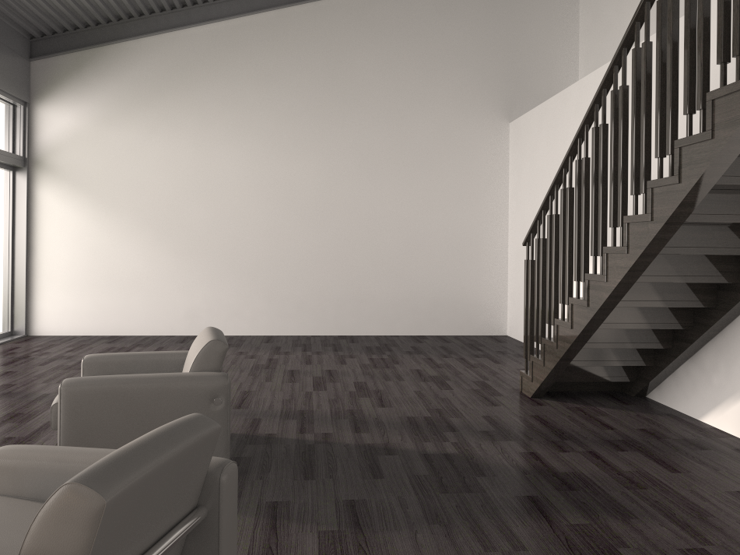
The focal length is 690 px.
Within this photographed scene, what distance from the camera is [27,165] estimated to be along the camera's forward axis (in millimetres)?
9075

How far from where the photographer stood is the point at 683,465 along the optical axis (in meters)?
3.96

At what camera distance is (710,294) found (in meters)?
4.58

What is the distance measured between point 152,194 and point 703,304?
708 centimetres

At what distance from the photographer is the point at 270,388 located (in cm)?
594

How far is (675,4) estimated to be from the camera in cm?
345

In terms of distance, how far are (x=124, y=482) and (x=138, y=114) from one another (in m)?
8.49

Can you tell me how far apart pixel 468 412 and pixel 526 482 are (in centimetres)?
155

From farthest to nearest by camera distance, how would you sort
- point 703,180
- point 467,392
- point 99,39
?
1. point 99,39
2. point 467,392
3. point 703,180

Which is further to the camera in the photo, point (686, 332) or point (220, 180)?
point (220, 180)

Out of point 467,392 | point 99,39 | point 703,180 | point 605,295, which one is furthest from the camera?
point 99,39

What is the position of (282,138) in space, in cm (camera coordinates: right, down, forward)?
(-121, -190, 938)

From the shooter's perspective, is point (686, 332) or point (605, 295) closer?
point (605, 295)

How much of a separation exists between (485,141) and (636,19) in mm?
5830

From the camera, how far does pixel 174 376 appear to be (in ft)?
11.8

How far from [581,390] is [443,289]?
3.88m

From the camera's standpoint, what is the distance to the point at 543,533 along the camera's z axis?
299cm

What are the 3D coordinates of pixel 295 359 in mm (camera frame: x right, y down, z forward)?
(-809, 882, 7514)

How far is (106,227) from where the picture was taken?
9233 millimetres

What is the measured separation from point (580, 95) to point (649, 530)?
5174mm

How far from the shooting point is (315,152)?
30.9 feet

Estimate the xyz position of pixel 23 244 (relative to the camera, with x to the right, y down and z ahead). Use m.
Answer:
(-4.55, -0.43, 9.05)

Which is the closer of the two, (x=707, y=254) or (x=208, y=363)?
(x=208, y=363)
